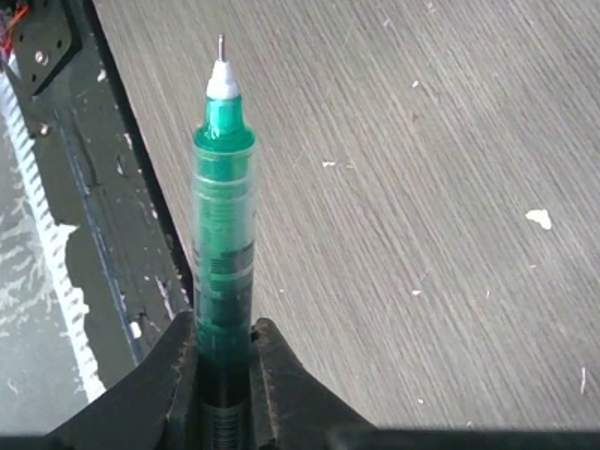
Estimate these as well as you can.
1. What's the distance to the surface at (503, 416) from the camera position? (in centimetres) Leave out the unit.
27.6
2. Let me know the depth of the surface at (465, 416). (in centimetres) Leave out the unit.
28.5
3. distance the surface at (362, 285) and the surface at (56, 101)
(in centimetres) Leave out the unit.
29.3
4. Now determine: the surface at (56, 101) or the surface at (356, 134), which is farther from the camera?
surface at (56, 101)
